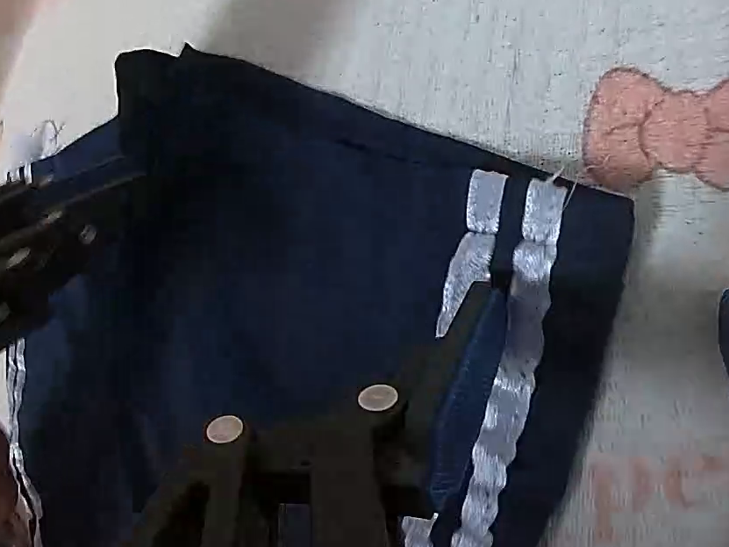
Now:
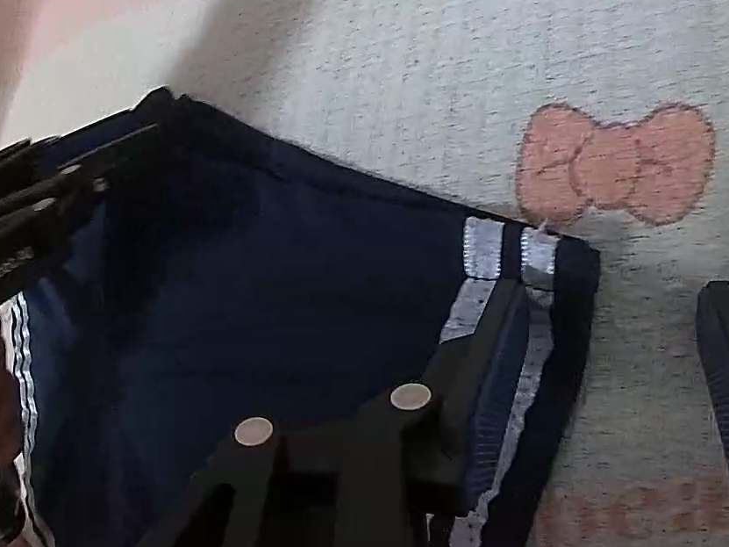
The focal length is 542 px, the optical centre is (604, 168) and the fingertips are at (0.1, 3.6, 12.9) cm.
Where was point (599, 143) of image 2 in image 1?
[668, 108]
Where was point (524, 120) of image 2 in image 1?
[592, 82]
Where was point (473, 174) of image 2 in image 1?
[537, 131]
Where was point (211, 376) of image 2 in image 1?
[227, 348]
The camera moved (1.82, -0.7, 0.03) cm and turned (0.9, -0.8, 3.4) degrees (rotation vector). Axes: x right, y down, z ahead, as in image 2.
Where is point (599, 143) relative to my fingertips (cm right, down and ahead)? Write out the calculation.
In image 1: (668, 108)
Lens distortion: small
Corrected for the turn = (668, 108) rotated by (-0.9, 0.8, -3.4) degrees = (672, 113)
Disparity in x = 672 - 599 = 73 px
Pixels from centre = 672 - 604 = 68 px
Depth = (focal length × move right - pixels from centre × move ahead) / disparity = (542 × 1.82 - 68 × 0.03) / 73 = (986.44 - 2.04) / 73 = 984.4 / 73 = 13.5 cm
Right of the camera = (x - centre x) × depth / focal length = (599 - 604) × 13.5 / 542 = -0.1 cm
Down from the camera = (y - centre y) × depth / focal length = (143 - 168) × 13.5 / 542 = -0.6 cm
Offset = (right, down, depth) - fingertips = (-0.1, -0.6, 13.5) - (0.1, 3.6, 12.9) = (-0.2, -4.2, 0.6) cm
Would closing now pinch that exact spot? no
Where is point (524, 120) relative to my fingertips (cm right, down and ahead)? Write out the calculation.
In image 1: (592, 82)
Lens distortion: small
Corrected for the turn = (592, 82) rotated by (-0.9, 0.8, -3.4) degrees = (595, 91)
Disparity in x = 595 - 524 = 71 px
Pixels from centre = 595 - 604 = -9 px
Depth = (focal length × move right - pixels from centre × move ahead) / disparity = (542 × 1.82 - (-9) × 0.03) / 71 = (986.44 - (-0.27)) / 71 = 986.71 / 71 = 13.9 cm
Right of the camera = (x - centre x) × depth / focal length = (524 - 604) × 13.9 / 542 = -2.1 cm
Down from the camera = (y - centre y) × depth / focal length = (120 - 168) × 13.9 / 542 = -1.2 cm
Offset = (right, down, depth) - fingertips = (-2.1, -1.2, 13.9) - (0.1, 3.6, 12.9) = (-2.2, -4.8, 1.0) cm
Would closing now pinch that exact spot? no
